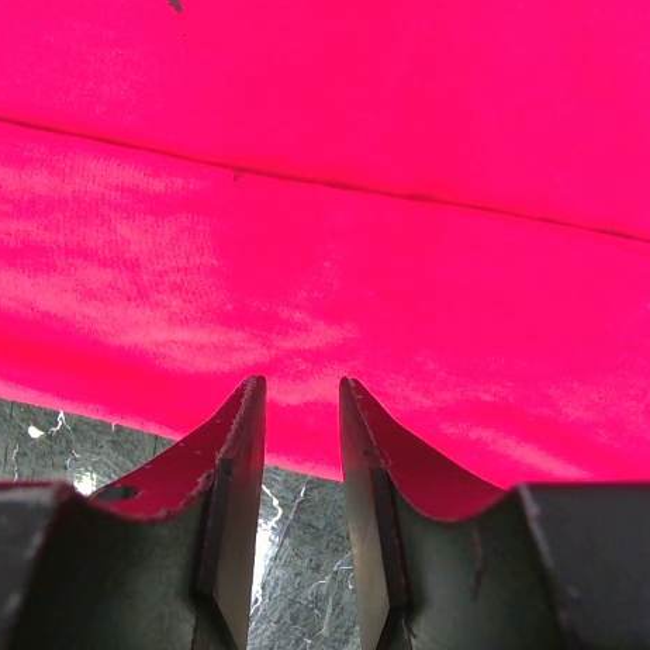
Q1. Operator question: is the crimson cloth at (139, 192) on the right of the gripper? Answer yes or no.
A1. no

